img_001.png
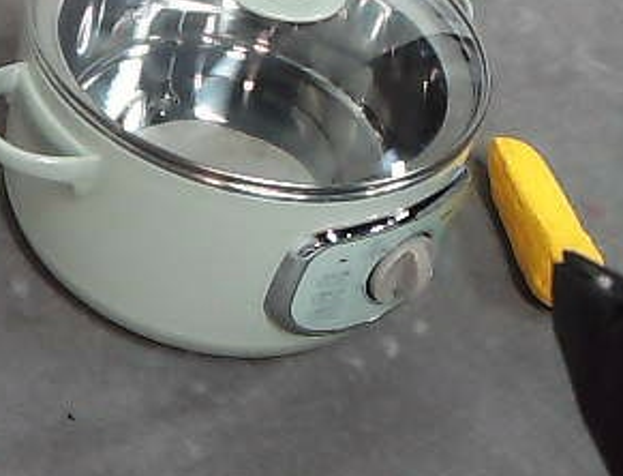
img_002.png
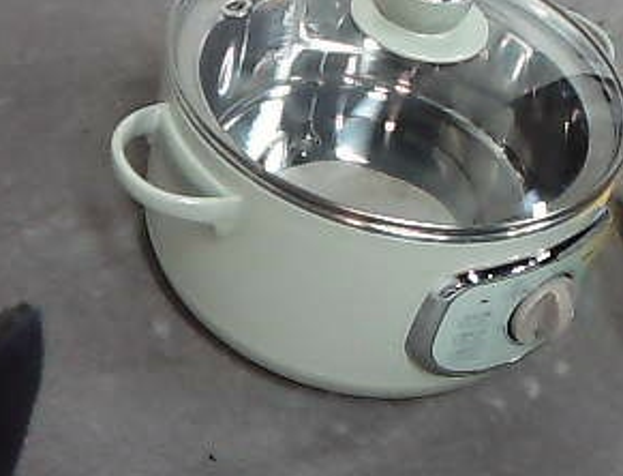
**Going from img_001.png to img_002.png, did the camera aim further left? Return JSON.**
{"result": "yes"}

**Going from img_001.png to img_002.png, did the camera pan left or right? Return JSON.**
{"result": "left"}

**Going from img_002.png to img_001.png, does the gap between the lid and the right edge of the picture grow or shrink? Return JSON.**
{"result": "grow"}

